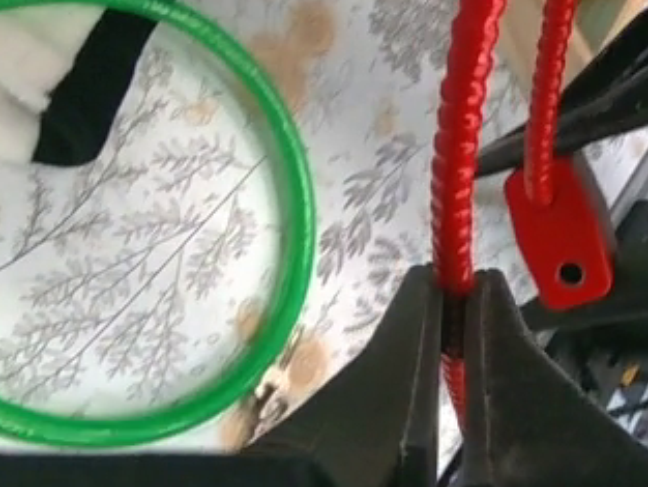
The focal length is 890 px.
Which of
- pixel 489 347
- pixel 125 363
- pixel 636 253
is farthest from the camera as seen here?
pixel 125 363

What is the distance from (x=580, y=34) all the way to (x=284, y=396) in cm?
30.3

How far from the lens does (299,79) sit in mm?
457

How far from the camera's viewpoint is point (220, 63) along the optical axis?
0.427 meters

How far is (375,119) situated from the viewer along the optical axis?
49.0cm

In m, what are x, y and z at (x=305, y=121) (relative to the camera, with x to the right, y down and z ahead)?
(-0.008, -0.063, 0.459)

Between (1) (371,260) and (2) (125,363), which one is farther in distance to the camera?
(1) (371,260)

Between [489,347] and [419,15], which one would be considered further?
[419,15]

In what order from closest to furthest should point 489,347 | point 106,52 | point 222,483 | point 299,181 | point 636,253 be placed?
point 222,483, point 489,347, point 636,253, point 106,52, point 299,181

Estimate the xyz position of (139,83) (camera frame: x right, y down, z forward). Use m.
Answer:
(-0.078, -0.070, 0.400)

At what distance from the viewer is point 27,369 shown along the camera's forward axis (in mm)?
369

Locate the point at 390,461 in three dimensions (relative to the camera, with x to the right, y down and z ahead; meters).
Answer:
(0.006, 0.017, 0.074)

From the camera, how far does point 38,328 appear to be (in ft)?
1.220

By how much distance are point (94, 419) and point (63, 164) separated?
102 millimetres

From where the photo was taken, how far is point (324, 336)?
1.515ft

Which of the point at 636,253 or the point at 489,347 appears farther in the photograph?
the point at 636,253

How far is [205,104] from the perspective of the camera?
42.1 cm

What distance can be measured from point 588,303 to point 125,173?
0.244m

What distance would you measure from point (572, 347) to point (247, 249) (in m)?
0.264

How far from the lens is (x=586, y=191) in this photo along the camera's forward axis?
199 millimetres

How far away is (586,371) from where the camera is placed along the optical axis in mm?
586

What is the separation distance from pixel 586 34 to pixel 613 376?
23.7cm

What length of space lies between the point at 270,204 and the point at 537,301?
0.246 metres
